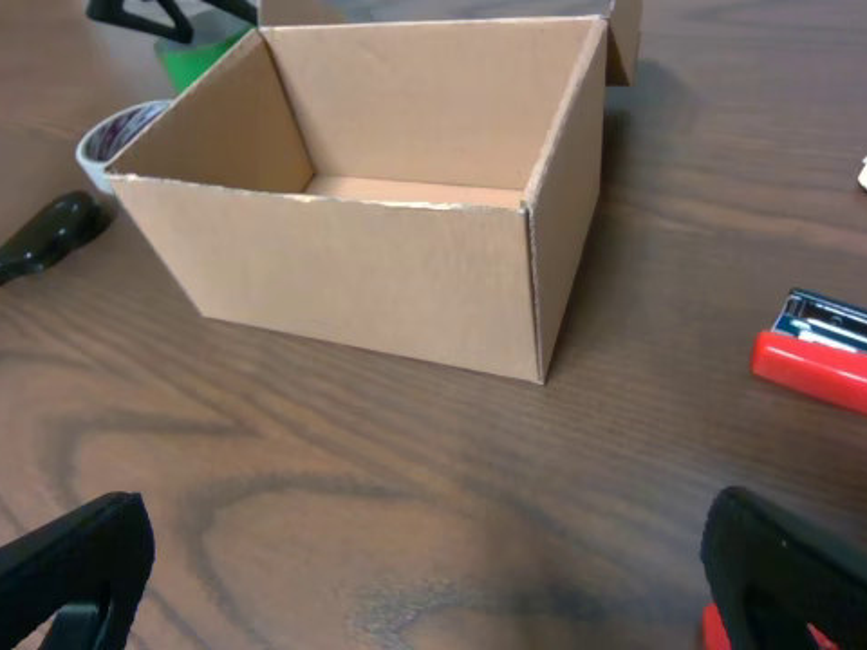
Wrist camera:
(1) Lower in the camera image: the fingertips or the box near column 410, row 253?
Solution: The fingertips
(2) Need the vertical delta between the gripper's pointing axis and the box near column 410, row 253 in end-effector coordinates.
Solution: Up by 0.006 m
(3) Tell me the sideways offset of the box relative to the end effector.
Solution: Left by 0.005 m
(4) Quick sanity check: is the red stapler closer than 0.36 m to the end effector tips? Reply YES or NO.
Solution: YES
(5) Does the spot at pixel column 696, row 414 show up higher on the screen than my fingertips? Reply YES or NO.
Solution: YES
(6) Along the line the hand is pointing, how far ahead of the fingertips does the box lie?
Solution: ~0.131 m
